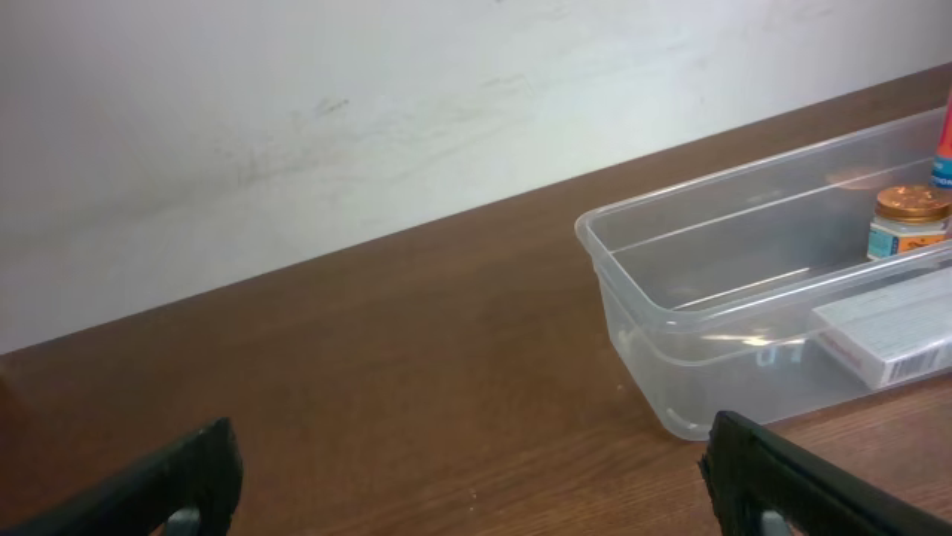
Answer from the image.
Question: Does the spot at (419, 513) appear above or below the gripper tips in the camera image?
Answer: Below

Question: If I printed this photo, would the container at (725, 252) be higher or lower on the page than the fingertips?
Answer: Higher

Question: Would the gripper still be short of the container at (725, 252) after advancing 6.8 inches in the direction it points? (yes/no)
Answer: Yes

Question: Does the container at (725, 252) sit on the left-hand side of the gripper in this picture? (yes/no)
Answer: No

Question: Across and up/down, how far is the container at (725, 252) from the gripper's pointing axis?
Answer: Right: 7.1 inches / down: 2.8 inches

